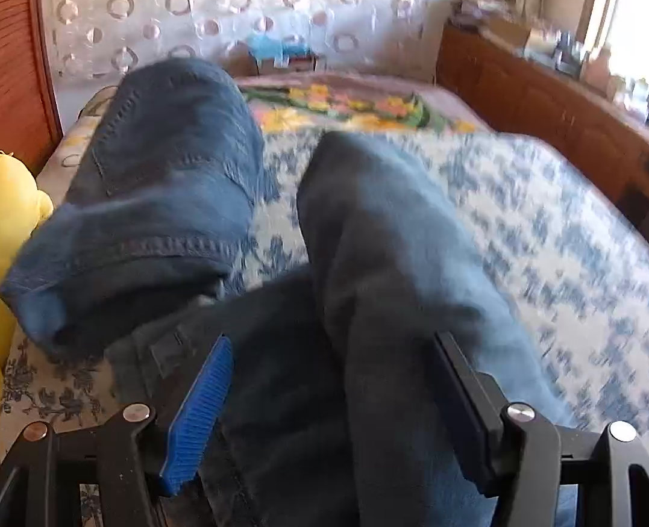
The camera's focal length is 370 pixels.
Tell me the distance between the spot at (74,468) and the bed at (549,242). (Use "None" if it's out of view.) 386 mm
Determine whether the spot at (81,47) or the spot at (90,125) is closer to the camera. The spot at (90,125)
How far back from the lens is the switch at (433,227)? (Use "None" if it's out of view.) None
